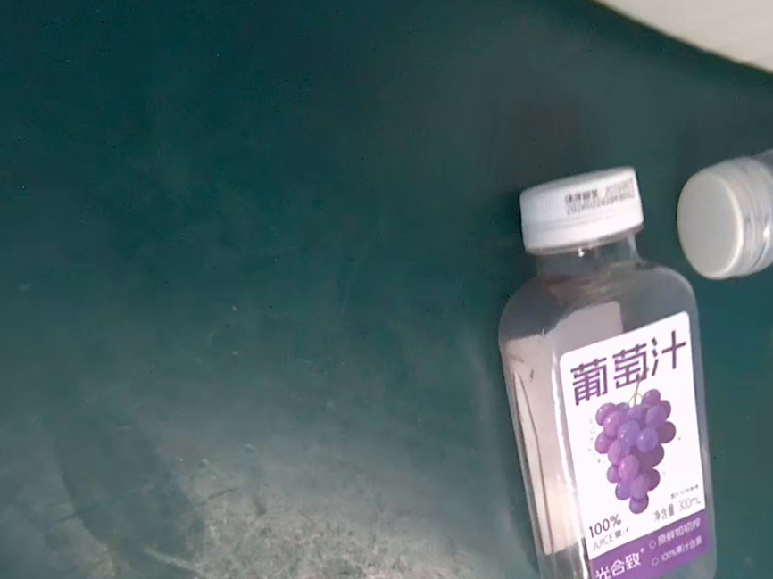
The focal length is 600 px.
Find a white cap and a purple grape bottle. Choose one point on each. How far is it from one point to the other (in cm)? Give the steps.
White cap: pixel (579, 211), depth ≈ 19.1 cm
Purple grape bottle: pixel (597, 326), depth ≈ 19.8 cm
Difference in the image plane ≈ 3.5 cm
Depth difference = 19.8 − 19.1 = 0.7 cm
Straight-line distance = √(difference in the image plane² + depth difference²) = √(3.5² + 0.7²) = 3.6 cm
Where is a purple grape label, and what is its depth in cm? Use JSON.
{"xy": [627, 378], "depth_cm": 20.5}
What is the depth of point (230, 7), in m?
0.18
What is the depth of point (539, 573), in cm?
25.8
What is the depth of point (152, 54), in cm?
17.4
